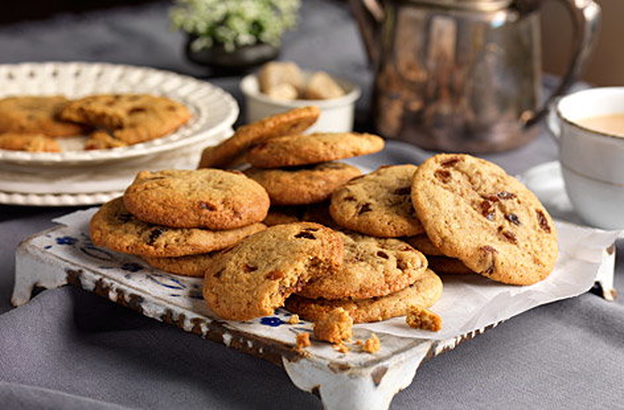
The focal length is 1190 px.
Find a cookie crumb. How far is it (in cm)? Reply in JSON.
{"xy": [423, 319], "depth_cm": 50.6}
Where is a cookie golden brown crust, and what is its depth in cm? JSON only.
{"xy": [157, 236], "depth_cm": 54.3}
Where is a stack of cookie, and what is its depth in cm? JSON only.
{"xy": [292, 160], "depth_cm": 59.0}
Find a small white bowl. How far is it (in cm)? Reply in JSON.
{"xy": [328, 107], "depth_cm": 79.1}
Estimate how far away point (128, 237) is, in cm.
54.8
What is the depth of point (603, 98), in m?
0.68
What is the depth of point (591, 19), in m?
0.75
